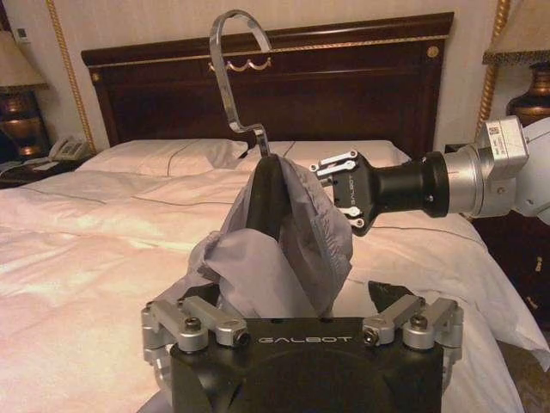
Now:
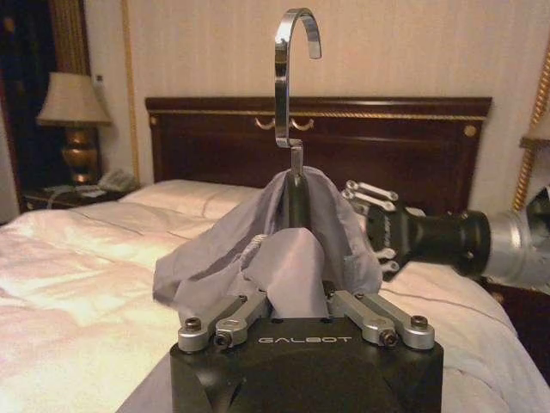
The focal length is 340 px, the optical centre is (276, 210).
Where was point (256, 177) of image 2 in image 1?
[220, 128]
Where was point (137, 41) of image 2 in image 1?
out of view
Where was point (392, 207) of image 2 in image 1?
moved
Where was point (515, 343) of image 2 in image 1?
[486, 258]
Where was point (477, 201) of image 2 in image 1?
[443, 125]
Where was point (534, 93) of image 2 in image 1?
[495, 3]
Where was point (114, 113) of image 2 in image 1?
[49, 72]
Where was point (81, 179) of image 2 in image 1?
[28, 152]
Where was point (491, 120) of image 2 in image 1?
[454, 38]
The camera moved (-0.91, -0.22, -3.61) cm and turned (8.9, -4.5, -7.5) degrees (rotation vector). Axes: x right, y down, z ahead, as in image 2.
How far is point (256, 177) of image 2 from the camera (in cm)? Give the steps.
Same point in image 1: (220, 128)
Lens distortion: small
Corrected for the turn = (220, 128) rotated by (-8.9, 4.5, 7.5) degrees = (256, 178)
Parallax in y = 178 - 177 = 1 px, too small to triangulate
Depth ≈ 203.8 cm
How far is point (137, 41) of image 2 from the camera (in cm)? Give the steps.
Same point in image 1: out of view, so can't triangulate
Depth ≈ 223.9 cm
